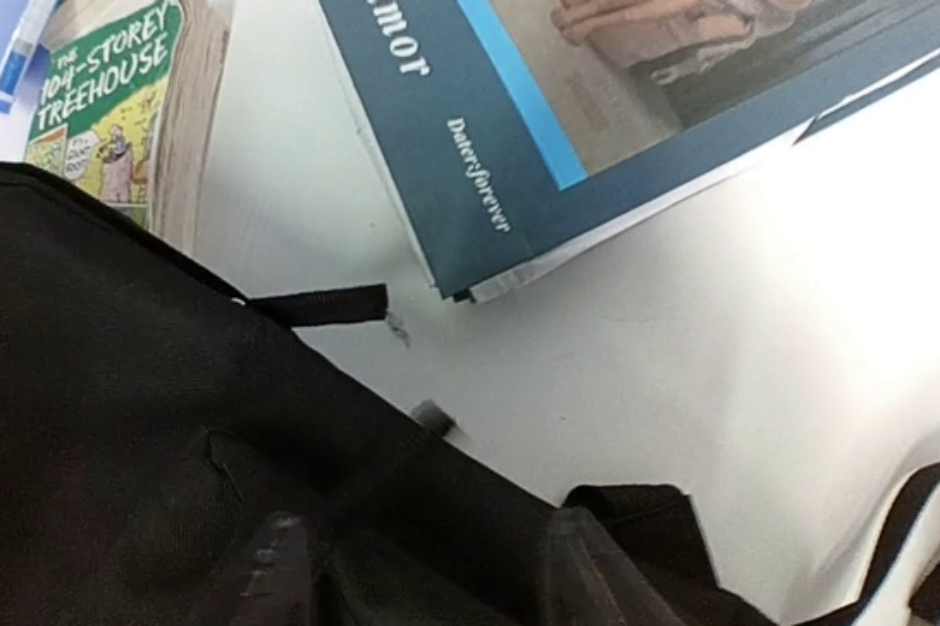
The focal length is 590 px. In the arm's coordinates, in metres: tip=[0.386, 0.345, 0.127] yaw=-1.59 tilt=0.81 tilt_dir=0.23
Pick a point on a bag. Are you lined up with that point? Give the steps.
Bag: at (133, 466)
Spot straight below the gripper: (523, 472)
Gap right in the picture ≈ -0.099 m
Gap up in the picture ≈ 0.003 m
Picture right, in the arm's axes = (cos(yaw), sin(yaw)) = (cos(-1.59), sin(-1.59)) = (-0.019, -1.000)
Picture up, in the arm's axes = (-sin(yaw), cos(yaw)) = (1.000, -0.019)
Move = gap right × picture right + gap up × picture up = -0.099 × (-0.019, -1.000) + 0.003 × (1.000, -0.019) = (0.005, 0.099) m
New position = tip + move = (0.386, 0.345) + (0.005, 0.099) = (0.391, 0.444) m
Length of the move = √(0.005² + 0.099²) = 0.099 m
Lined up (within 0.02 m)? 0.099 ≥ 0.02, so no
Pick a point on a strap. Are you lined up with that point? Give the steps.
Strap: at (352, 305)
Spot straight below the gripper: (523, 472)
Gap right in the picture ≈ -0.037 m
Gap up in the picture ≈ 0.051 m
Picture right, in the arm's axes = (cos(yaw), sin(yaw)) = (cos(-1.59), sin(-1.59)) = (-0.019, -1.000)
Picture up, in the arm's axes = (-sin(yaw), cos(yaw)) = (1.000, -0.019)
Move = gap right × picture right + gap up × picture up = -0.037 × (-0.019, -1.000) + 0.051 × (1.000, -0.019) = (0.052, 0.036) m
New position = tip + move = (0.386, 0.345) + (0.052, 0.036) = (0.438, 0.381) m
Length of the move = √(0.052² + 0.036²) = 0.063 m
Lined up (within 0.02 m)? 0.063 ≥ 0.02, so no
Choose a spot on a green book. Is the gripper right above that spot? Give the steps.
Green book: at (123, 119)
Spot straight below the gripper: (523, 472)
Gap right in the picture ≈ -0.185 m
Gap up in the picture ≈ 0.158 m
Picture right, in the arm's axes = (cos(yaw), sin(yaw)) = (cos(-1.59), sin(-1.59)) = (-0.019, -1.000)
Picture up, in the arm's axes = (-sin(yaw), cos(yaw)) = (1.000, -0.019)
Move = gap right × picture right + gap up × picture up = -0.185 × (-0.019, -1.000) + 0.158 × (1.000, -0.019) = (0.162, 0.182) m
New position = tip + move = (0.386, 0.345) + (0.162, 0.182) = (0.548, 0.527) m
Length of the move = √(0.162² + 0.182²) = 0.244 m
Lined up (within 0.02 m)? 0.244 ≥ 0.02, so no
